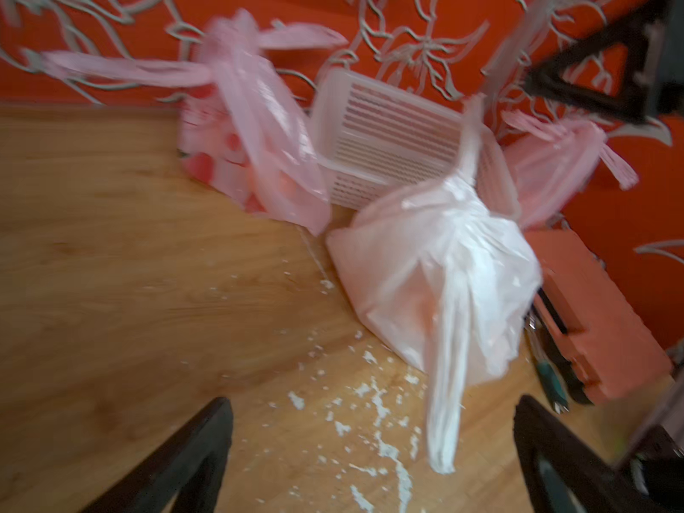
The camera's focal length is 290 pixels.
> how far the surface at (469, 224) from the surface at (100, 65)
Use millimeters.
Approximately 315 mm.
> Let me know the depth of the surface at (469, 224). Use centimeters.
About 25.0 cm from the camera.
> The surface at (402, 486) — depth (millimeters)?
Around 298 mm.
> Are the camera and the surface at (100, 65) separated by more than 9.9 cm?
Yes.
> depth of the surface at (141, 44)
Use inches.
Approximately 17.1 in.
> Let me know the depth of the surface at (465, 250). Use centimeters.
The camera is 24.9 cm from the surface at (465, 250).
